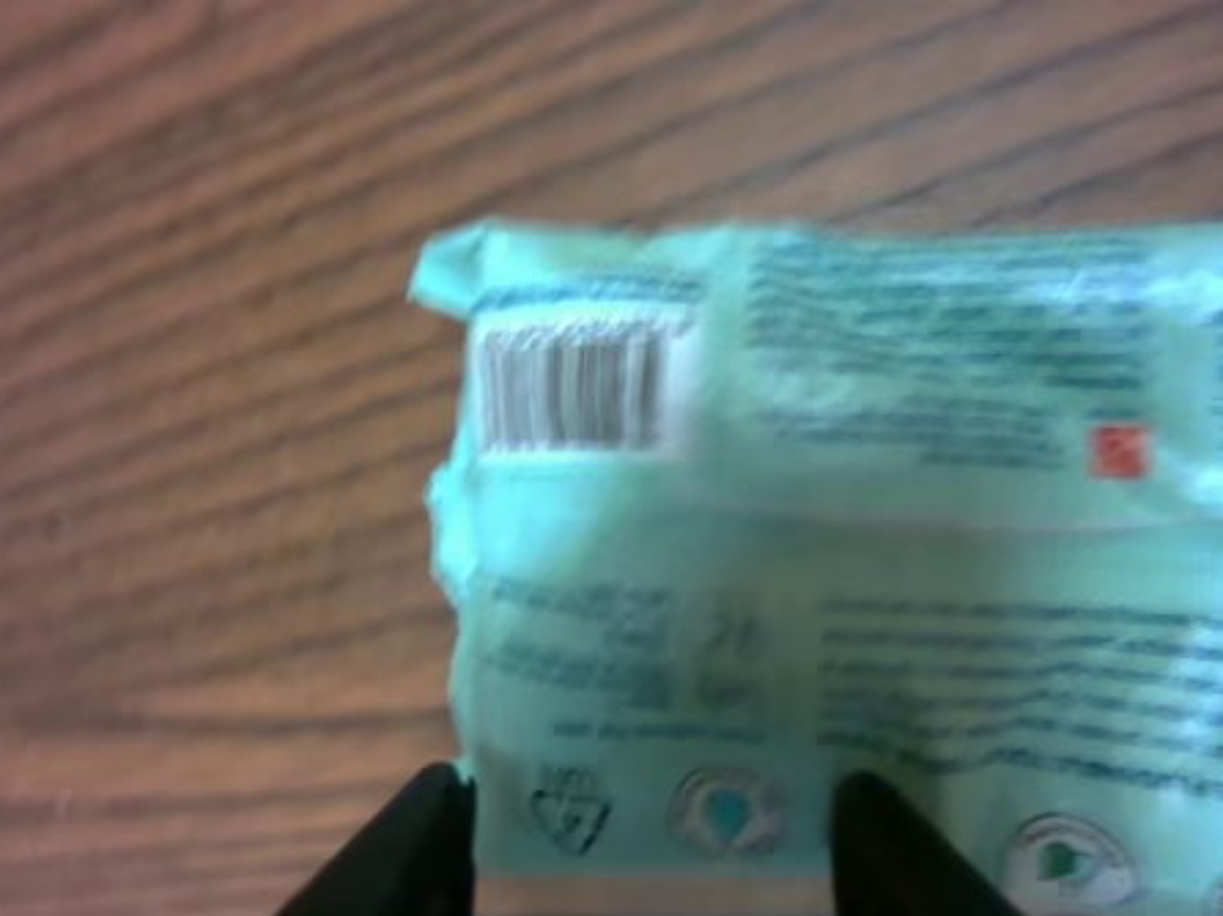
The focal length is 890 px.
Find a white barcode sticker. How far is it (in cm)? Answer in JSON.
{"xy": [579, 374], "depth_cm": 10.3}
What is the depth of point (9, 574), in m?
0.140
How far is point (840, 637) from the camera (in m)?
0.101
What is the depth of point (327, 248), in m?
0.131
